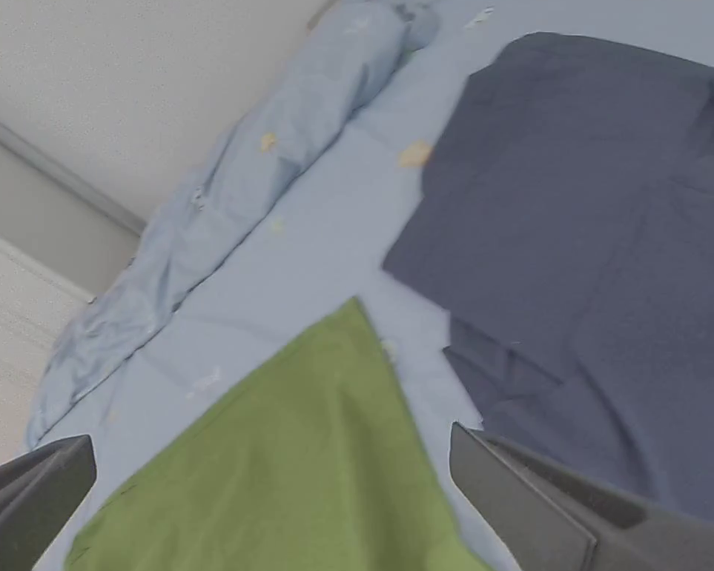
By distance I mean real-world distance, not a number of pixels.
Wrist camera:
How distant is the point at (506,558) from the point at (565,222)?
They're about 17.3cm apart.
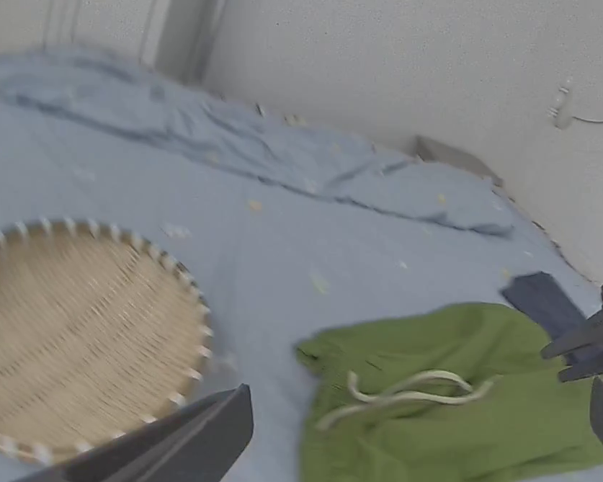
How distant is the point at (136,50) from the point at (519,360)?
They're about 142.6cm apart.
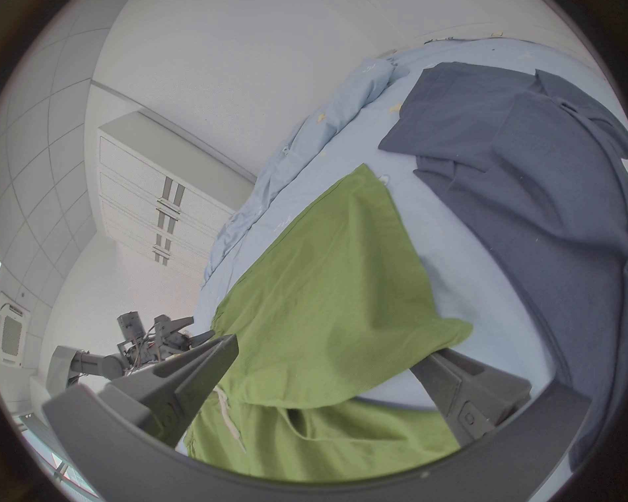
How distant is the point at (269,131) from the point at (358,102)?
They're about 118.3cm apart.
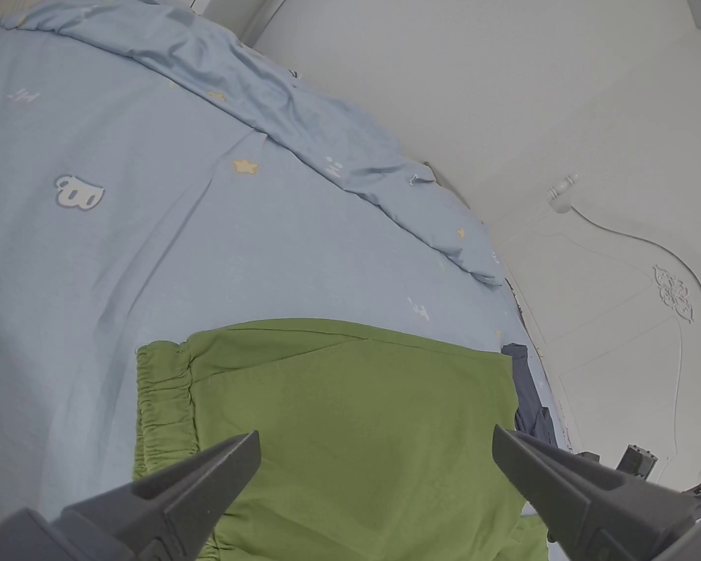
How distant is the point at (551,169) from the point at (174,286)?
They're about 162.0cm apart.
